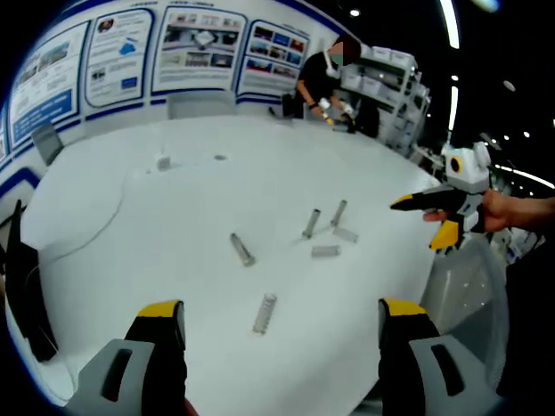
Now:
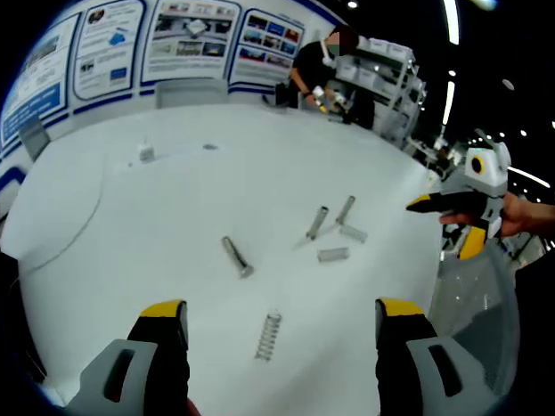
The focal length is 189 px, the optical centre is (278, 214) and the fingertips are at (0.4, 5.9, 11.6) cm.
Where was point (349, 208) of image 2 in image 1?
[342, 211]
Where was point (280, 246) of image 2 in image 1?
[279, 242]
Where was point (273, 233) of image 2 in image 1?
[273, 232]
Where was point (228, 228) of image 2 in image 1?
[235, 227]
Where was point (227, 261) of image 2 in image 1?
[233, 253]
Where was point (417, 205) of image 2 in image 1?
[400, 204]
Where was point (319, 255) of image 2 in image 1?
[312, 250]
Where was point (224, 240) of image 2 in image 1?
[232, 236]
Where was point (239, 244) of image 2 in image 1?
[244, 239]
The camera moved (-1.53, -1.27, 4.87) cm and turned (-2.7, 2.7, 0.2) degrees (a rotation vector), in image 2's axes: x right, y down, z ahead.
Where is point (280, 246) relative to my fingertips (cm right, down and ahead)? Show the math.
In image 1: (279, 242)
Lens distortion: small
Without the rotation = (279, 242) rotated by (2.7, -2.7, -0.2) degrees = (270, 233)
Disparity in y = 233 - 246 = -13 px
Pixels from centre = 233 - 214 = 19 px
Depth = (focal length * move down - pixels from centre * move ahead) / disparity = (189 * (-1.27) - 19 * 4.87) / (-13) = (-240.03 - 92.53) / (-13) = -332.56 / (-13) = 25.6 cm
Right of the camera = (x - centre x) * depth / focal length = (280 - 278) * 25.6 / 189 = 0.3 cm
Down from the camera = (y - centre y) * depth / focal length = (246 - 214) * 25.6 / 189 = 4.3 cm
From the fingertips = (right, down, depth) - fingertips = (0.3, 4.3, 25.6) - (0.4, 5.9, 11.6) = (-0.1, -1.6, 14.0) cm
Between the fingers? no
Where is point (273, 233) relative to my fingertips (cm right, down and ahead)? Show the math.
In image 1: (273, 232)
Lens distortion: small
Without the rotation = (273, 232) rotated by (2.7, -2.7, -0.2) degrees = (264, 223)
Disparity in y = 223 - 233 = -10 px
Pixels from centre = 223 - 214 = 9 px
Depth = (focal length * move down - pixels from centre * move ahead) / disparity = (189 * (-1.27) - 9 * 4.87) / (-10) = (-240.03 - 43.83) / (-10) = -283.86 / (-10) = 28.4 cm
Right of the camera = (x - centre x) * depth / focal length = (273 - 278) * 28.4 / 189 = -0.8 cm
Down from the camera = (y - centre y) * depth / focal length = (233 - 214) * 28.4 / 189 = 2.9 cm
From the fingertips = (right, down, depth) - fingertips = (-0.8, 2.9, 28.4) - (0.4, 5.9, 11.6) = (-1.2, -3.0, 16.8) cm
Between the fingers? no
